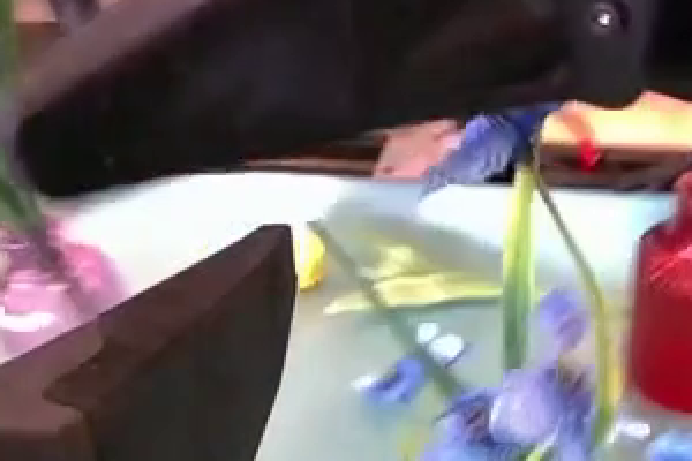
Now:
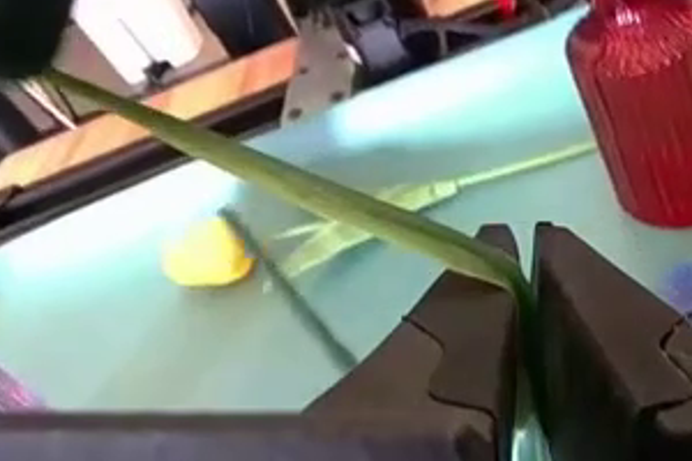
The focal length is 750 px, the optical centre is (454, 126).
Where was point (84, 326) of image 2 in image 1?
[163, 270]
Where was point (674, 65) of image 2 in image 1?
out of view
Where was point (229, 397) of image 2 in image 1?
hidden
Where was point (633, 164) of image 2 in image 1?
[649, 350]
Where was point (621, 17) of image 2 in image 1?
[688, 246]
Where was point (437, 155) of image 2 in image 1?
[493, 261]
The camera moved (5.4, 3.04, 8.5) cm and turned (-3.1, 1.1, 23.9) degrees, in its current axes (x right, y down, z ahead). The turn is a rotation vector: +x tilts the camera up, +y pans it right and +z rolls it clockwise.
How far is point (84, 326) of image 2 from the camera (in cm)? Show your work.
Same point in image 1: (163, 270)
Lens distortion: small
With the camera's turn undone = (163, 270) rotated by (3.1, -1.1, -23.9) degrees = (225, 338)
Parallax in x = 225 − 84 = 141 px
Pixels from centre = 225 − 454 = -229 px
Depth = (focal length × move right − pixels from centre × move ahead) ÷ parallax = (750 × 5.4 − (-229) × 8.5) ÷ 141 = (4050 − (-1946.5)) ÷ 141 = 5996.5 ÷ 141 = 42.5 cm
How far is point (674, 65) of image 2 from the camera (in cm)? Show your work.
Same point in image 1: out of view, so can't triangulate
Depth ≈ 28.1 cm
